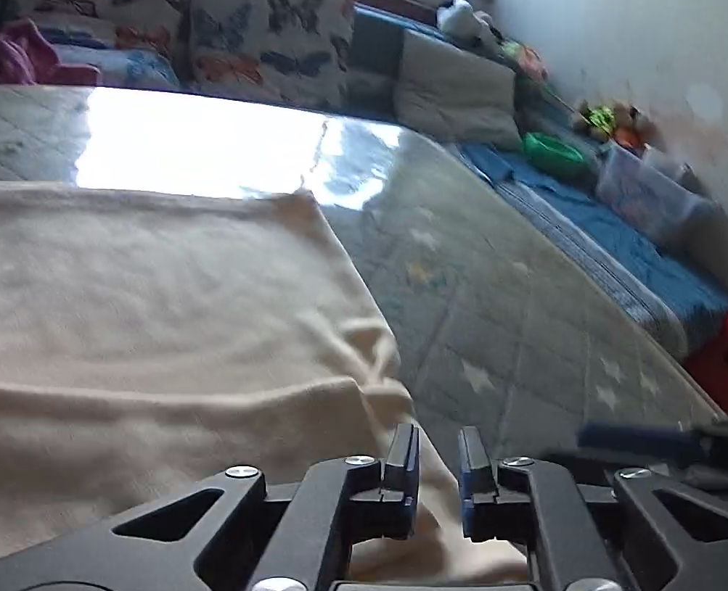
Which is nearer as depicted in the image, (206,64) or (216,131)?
(216,131)

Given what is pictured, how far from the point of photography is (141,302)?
26.3 cm

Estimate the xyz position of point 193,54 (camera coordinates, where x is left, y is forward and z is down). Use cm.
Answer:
(59.1, 161.0, -80.1)

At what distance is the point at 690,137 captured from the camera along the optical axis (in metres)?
1.87

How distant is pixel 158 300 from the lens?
0.881 ft

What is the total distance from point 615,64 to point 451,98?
84.8cm

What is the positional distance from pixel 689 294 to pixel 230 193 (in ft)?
5.17

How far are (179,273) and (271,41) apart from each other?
1.68 meters

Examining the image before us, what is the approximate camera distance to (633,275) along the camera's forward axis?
4.844ft

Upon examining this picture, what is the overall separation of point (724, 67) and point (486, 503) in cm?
235.0

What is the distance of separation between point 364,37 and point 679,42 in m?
1.36

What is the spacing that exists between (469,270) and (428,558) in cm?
27.7

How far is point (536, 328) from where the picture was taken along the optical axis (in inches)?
15.01

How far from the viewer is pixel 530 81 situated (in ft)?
7.86

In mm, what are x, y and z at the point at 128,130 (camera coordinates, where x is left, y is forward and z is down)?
(217, 439, -148)

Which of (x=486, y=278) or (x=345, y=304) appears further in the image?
(x=486, y=278)

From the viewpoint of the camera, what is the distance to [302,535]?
0.260 feet

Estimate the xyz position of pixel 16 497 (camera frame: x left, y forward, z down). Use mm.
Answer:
(119, 143, 65)

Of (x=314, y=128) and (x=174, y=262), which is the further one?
(x=314, y=128)

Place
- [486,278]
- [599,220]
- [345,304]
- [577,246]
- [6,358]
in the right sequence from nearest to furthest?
[6,358], [345,304], [486,278], [577,246], [599,220]

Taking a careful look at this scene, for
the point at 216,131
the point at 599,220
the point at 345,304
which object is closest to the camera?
the point at 345,304

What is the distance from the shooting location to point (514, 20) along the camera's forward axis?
106.24 inches

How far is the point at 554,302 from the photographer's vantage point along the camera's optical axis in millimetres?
425
